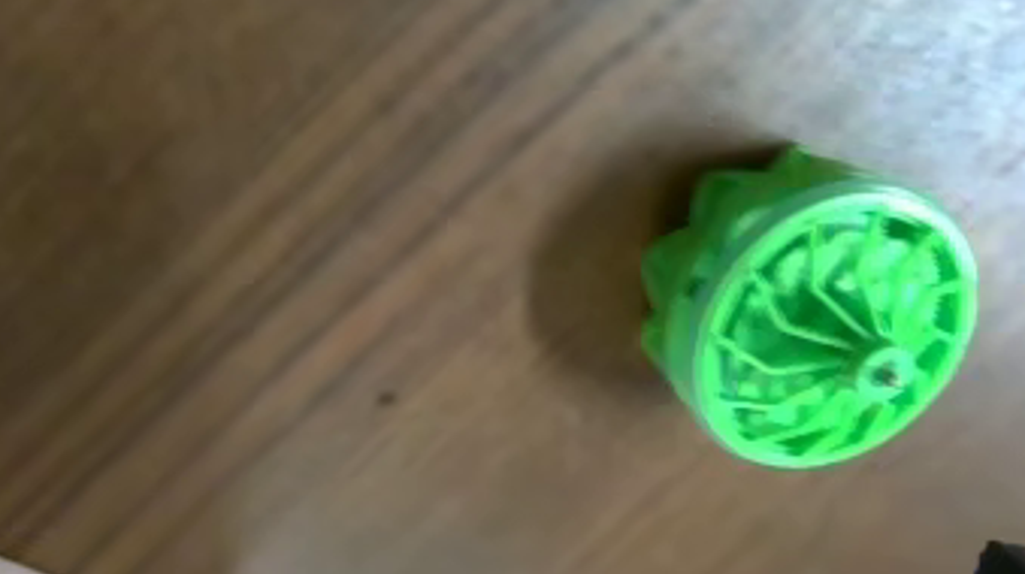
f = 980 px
Query: How far should the jaws open to grab the green disc? Tell me briefly.
Result: To grasp the green disc, the gripper must open about 5.4 cm.
Query: what depth is the green disc at
Tell me briefly.
Result: The range from the camera to the green disc is 15.3 cm.
